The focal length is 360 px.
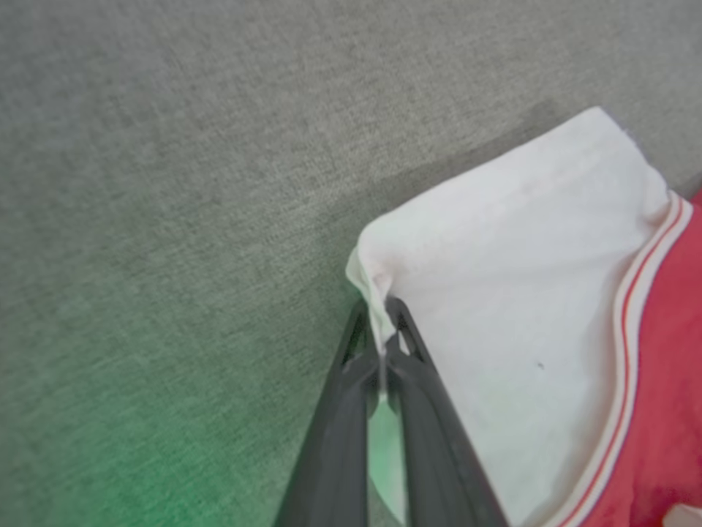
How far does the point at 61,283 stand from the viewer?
104 mm

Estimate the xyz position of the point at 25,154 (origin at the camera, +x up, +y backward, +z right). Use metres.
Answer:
(0.030, -0.103, -0.089)

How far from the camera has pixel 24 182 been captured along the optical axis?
0.335 feet

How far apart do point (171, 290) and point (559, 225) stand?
140mm

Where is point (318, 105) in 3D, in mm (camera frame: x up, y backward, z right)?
(54, -123, -11)

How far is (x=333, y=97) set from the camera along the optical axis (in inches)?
4.88

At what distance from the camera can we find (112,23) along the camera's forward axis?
4.26 inches

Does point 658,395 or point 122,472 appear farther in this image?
point 658,395

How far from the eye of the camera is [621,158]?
14.6 cm

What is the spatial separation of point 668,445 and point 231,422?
19.0 cm

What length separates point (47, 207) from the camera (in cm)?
10.3

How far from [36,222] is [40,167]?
0.015 meters

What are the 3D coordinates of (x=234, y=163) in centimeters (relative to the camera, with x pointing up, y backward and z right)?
(3.2, -11.6, -3.7)

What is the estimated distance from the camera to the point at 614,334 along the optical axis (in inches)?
5.61

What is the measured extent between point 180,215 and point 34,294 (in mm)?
43

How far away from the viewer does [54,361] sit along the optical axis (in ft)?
0.339

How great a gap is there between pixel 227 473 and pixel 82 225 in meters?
0.084

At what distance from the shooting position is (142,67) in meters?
0.110

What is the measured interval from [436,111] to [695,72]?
17.7 cm

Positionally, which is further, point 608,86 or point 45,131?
point 608,86
